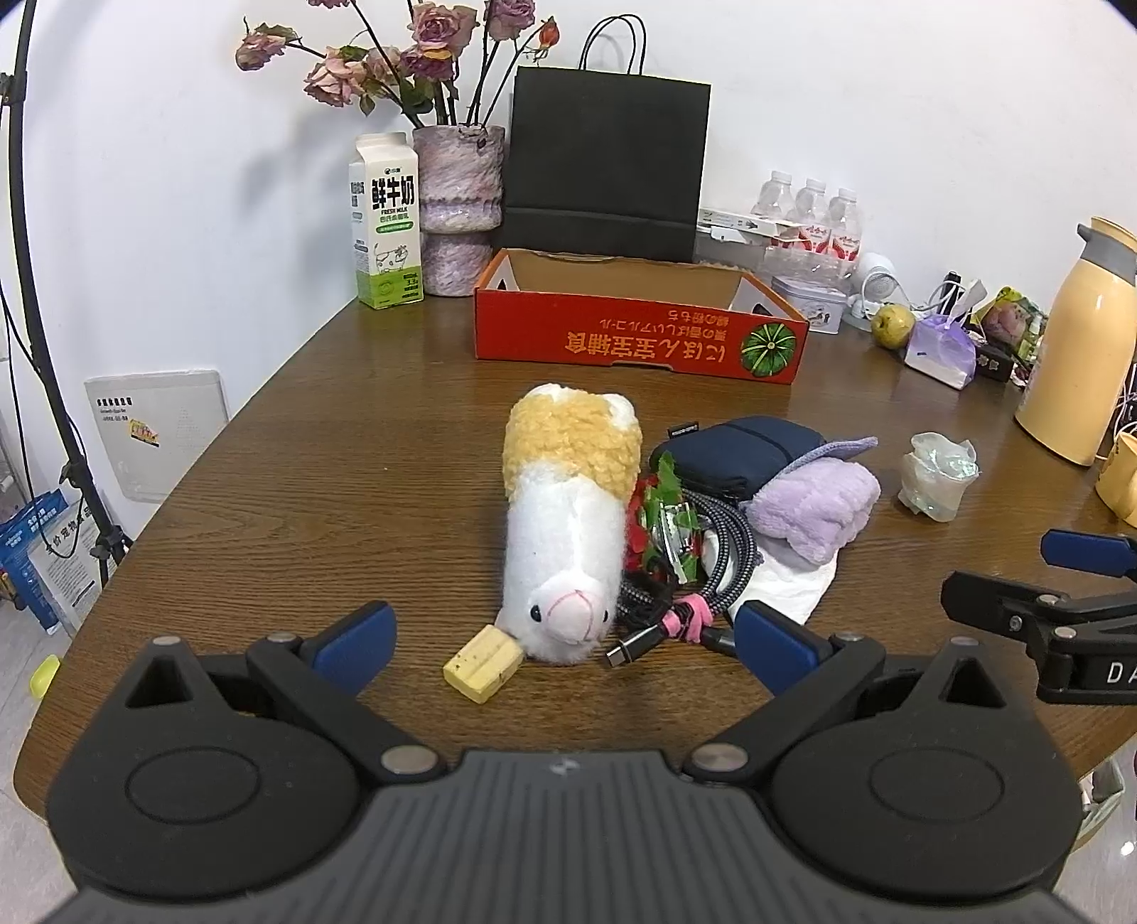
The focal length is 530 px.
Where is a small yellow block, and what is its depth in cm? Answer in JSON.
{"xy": [491, 656], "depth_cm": 21.3}
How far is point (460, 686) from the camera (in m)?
0.203
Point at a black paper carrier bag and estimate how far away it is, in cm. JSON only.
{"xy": [605, 152], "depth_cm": 58.8}
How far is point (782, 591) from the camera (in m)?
0.253
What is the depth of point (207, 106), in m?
0.569
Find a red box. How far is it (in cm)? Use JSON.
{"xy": [539, 306], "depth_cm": 46.8}
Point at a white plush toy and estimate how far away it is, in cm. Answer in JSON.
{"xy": [570, 460], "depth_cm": 21.0}
